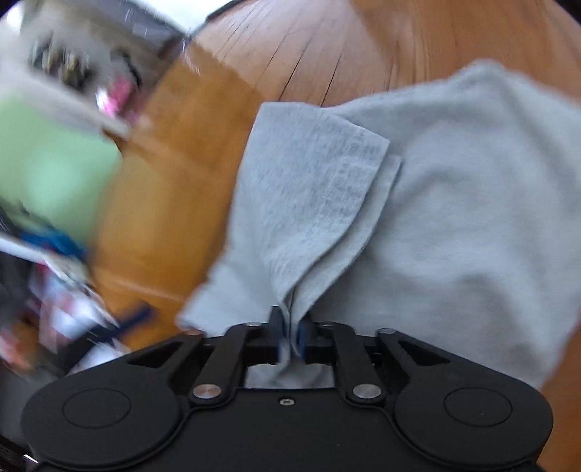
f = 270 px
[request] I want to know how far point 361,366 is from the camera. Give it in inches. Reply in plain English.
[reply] In camera coordinates, point 361,366 has a depth of 3 inches.
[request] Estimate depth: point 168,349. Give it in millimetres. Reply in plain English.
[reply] The distance between the lens and point 168,349 is 80 millimetres.
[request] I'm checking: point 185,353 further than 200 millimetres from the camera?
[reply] No
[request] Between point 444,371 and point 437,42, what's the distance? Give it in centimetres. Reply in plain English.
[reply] A straight line from point 444,371 to point 437,42 would be 34 centimetres long.
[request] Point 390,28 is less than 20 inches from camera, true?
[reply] Yes
